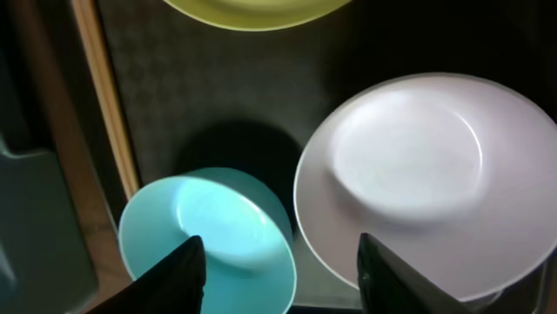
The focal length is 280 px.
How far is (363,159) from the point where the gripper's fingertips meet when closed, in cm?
10.3

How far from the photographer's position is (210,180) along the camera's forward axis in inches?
6.22

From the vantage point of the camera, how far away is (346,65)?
165 mm

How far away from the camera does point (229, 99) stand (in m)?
0.189

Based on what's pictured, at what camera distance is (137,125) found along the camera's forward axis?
0.212 meters

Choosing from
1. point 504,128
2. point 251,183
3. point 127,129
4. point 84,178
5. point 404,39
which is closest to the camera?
point 504,128

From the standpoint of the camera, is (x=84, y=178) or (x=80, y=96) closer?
(x=80, y=96)

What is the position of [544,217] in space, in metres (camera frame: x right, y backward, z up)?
(0.122, -0.127, -0.028)

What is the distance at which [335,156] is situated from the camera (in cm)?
17.6

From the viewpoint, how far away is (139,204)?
0.179m

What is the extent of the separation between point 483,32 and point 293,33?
0.327 feet

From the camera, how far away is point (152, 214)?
19.9 centimetres

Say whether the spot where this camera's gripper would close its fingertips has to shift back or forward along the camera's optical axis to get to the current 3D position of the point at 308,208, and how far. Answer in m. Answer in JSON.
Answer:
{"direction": "forward", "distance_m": 0.064}

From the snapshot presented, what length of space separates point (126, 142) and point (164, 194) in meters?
0.058

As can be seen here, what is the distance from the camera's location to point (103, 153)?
22.7cm

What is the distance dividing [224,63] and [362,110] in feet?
0.301

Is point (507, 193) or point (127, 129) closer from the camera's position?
point (507, 193)

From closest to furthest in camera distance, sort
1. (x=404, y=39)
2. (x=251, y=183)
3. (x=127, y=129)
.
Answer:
(x=404, y=39), (x=251, y=183), (x=127, y=129)

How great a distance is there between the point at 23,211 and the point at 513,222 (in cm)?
32.9

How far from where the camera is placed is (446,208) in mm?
175

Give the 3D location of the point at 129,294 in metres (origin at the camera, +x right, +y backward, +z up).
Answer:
(-0.033, -0.062, -0.031)

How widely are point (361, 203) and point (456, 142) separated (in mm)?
67

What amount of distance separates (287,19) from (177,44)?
7.7cm

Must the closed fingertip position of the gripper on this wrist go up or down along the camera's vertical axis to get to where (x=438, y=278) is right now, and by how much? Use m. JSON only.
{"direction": "down", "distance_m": 0.033}

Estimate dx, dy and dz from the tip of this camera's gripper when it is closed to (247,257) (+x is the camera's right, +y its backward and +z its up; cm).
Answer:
(-2.2, -13.0, -4.7)

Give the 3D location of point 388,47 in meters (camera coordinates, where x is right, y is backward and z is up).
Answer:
(0.063, -0.157, 0.060)

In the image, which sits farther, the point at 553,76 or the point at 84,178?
the point at 84,178
